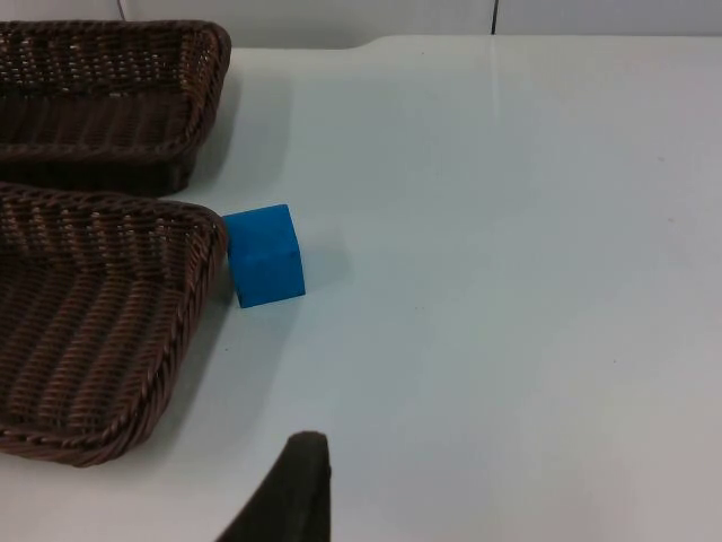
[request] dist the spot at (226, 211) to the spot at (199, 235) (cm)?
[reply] Roughly 10.5 cm in a straight line.
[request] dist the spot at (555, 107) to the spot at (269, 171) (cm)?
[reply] Roughly 27.3 cm in a straight line.
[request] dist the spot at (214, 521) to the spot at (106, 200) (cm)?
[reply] Roughly 23.4 cm in a straight line.
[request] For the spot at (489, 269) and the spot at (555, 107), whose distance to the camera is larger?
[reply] The spot at (555, 107) sits farther back.
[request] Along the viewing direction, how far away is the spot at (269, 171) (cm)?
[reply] The camera is 59.9 cm from the spot at (269, 171).
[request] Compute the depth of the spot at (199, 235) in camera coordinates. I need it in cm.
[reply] About 46.5 cm.
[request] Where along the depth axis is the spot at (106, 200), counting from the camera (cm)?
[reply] Depth: 48.5 cm.
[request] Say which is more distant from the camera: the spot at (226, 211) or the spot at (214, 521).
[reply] The spot at (226, 211) is the more distant one.
